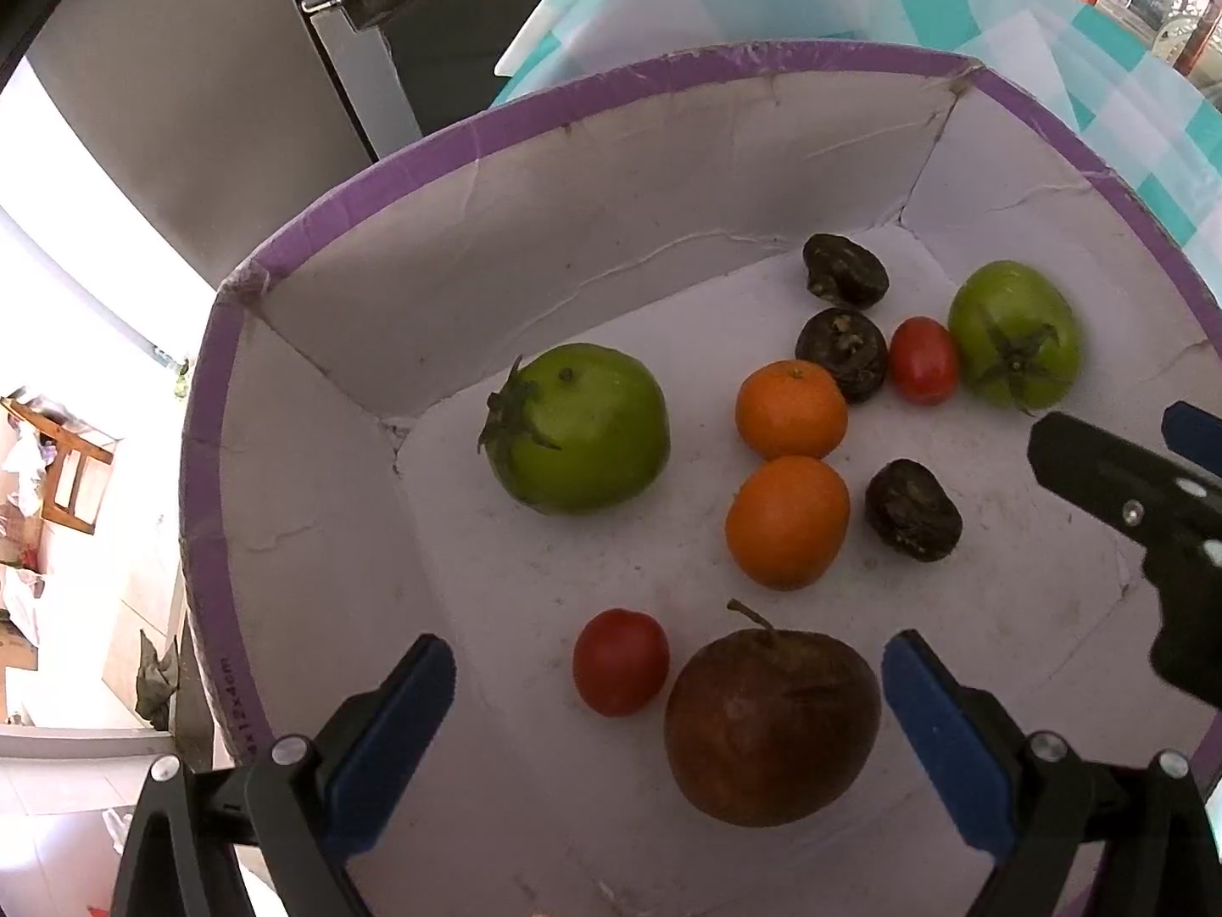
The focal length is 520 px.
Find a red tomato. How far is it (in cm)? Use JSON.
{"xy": [620, 661], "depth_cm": 16.0}
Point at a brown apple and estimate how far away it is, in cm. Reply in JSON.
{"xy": [771, 729], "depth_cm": 12.5}
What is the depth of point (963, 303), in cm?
18.3
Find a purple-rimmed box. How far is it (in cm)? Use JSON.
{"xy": [588, 97], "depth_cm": 12.3}
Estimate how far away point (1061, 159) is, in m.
0.138
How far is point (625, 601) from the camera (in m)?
0.189
